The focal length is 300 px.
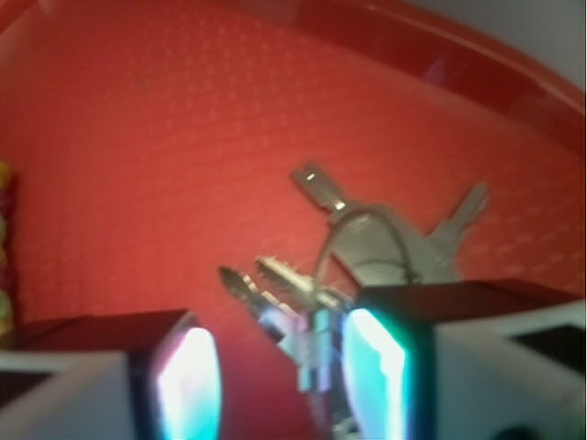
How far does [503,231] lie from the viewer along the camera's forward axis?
8.8cm

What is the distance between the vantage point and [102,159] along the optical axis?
0.343 feet

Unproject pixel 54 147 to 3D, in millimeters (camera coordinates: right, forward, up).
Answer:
(-84, 108, 29)

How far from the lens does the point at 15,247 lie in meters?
0.093

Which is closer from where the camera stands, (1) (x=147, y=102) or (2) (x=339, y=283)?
(2) (x=339, y=283)

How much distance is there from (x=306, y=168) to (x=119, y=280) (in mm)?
67

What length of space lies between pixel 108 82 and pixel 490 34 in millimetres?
147

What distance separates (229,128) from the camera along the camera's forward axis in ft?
0.349

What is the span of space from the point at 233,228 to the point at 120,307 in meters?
0.039

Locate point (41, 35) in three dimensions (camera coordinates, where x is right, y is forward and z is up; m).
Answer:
(-0.120, 0.137, 0.096)

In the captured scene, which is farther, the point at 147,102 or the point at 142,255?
the point at 147,102

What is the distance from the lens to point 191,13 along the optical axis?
0.133 meters

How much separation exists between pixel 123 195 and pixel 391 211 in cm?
8.5

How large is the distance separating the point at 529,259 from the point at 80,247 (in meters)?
0.137

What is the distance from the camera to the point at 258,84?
0.374ft

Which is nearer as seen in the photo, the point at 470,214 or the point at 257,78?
the point at 470,214

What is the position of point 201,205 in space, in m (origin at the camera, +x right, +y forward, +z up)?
(-0.024, 0.096, 0.006)

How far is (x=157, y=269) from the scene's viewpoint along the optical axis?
3.49 inches

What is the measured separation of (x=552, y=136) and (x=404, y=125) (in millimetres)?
54

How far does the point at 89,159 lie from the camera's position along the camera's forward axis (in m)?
0.105

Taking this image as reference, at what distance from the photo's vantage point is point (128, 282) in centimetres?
8.7
